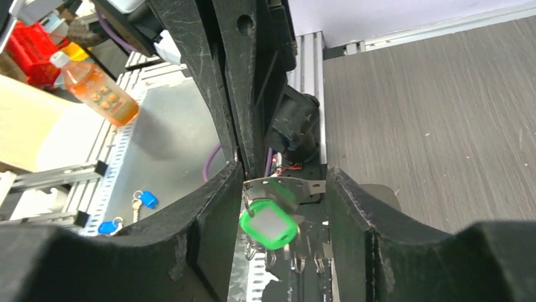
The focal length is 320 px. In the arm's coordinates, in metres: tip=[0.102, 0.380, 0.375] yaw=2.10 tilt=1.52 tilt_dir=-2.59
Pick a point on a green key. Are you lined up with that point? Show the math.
Green key: pixel (270, 227)
Spot straight below the gripper: (300, 199)
Gap right in the picture ≈ -0.017 m
Gap up in the picture ≈ -0.012 m
Picture right, in the arm's axes = (cos(yaw), sin(yaw)) = (cos(2.10), sin(2.10)) = (-0.505, 0.863)
Picture up, in the arm's axes = (-sin(yaw), cos(yaw)) = (-0.863, -0.505)
Move = gap right × picture right + gap up × picture up = -0.017 × (-0.505, 0.863) + (-0.012) × (-0.863, -0.505) = (0.019, -0.009) m
Target = tip + move = (0.102, 0.380) + (0.019, -0.009) = (0.121, 0.371) m
Distance to move = √(0.019² + (-0.009)²) = 0.021 m
Lined up (within 0.02 m)? 0.021 ≥ 0.02, so no
